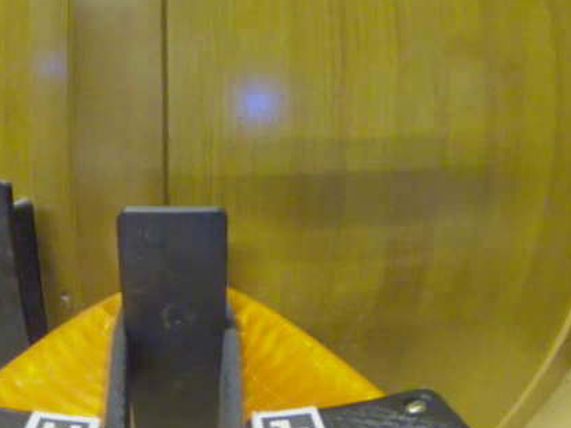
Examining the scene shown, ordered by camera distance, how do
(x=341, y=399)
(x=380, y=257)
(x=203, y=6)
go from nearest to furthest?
(x=341, y=399)
(x=203, y=6)
(x=380, y=257)

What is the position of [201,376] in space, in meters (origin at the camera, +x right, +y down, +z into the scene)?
(-0.020, 0.053, 0.116)

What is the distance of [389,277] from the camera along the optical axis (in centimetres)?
16.3

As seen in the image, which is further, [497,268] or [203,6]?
[497,268]

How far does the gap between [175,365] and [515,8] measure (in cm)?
17.7

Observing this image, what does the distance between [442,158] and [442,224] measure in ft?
0.090

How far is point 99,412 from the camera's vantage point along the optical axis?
0.252 feet

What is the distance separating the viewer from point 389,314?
169 mm

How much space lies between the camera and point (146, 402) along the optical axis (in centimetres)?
11.6

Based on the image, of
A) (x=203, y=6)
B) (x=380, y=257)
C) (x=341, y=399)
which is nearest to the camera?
(x=341, y=399)

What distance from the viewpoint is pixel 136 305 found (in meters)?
0.111

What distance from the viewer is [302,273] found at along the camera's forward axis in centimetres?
15.9

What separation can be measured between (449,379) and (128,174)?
0.175 m

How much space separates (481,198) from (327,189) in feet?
0.202

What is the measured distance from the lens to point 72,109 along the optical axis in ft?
0.410

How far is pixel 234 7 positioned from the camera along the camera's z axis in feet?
0.415

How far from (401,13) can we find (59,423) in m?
0.160

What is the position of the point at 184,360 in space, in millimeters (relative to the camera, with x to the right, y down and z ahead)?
(-25, 47, 114)

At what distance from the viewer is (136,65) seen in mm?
124

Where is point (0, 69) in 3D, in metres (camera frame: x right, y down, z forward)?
(-0.109, -0.060, 0.135)

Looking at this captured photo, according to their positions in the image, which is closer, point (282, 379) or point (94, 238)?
point (282, 379)

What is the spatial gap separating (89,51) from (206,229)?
0.246 feet

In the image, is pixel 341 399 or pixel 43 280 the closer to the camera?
pixel 341 399
